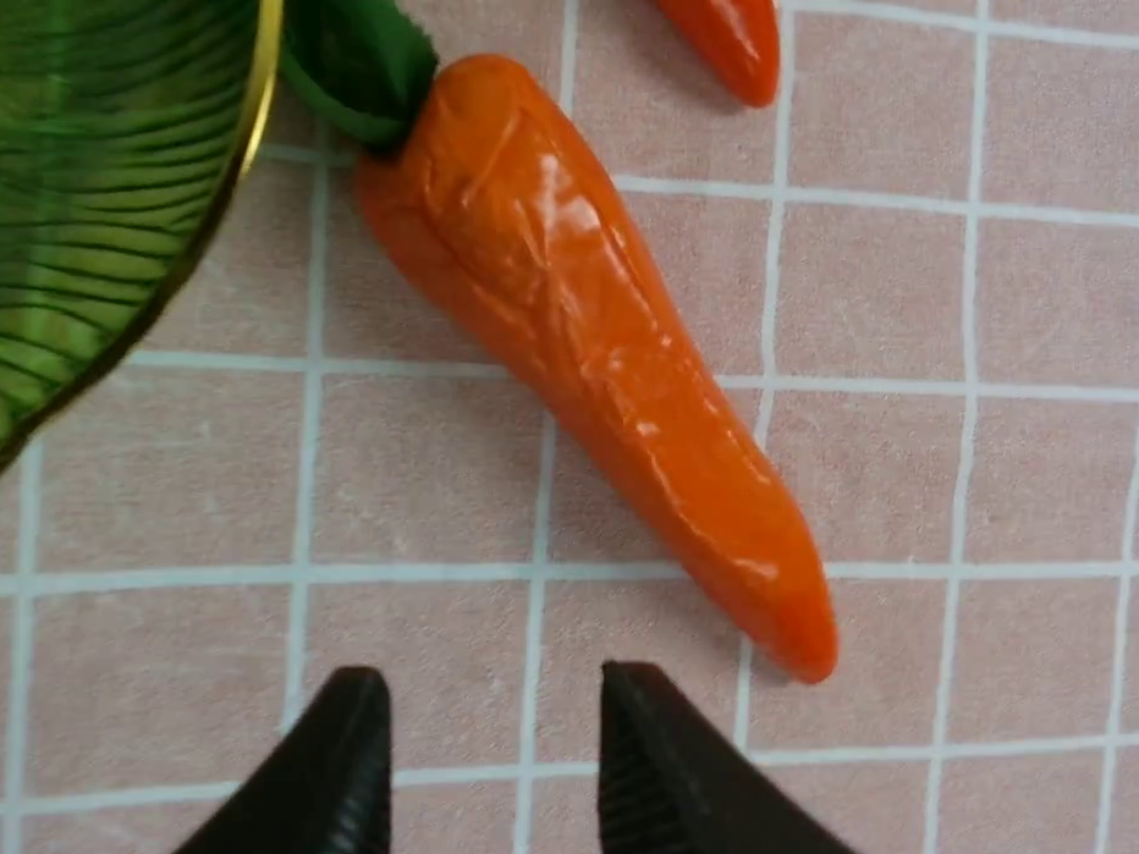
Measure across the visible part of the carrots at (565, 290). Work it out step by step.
Actual size: about 12.3 cm
Endpoints: (418, 117), (832, 605)
Size in pixels = sqrt((832 - 418)^2 + (605 - 117)^2) = 640 px
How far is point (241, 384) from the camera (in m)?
0.203
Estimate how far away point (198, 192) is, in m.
0.168
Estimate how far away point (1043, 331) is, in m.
0.253
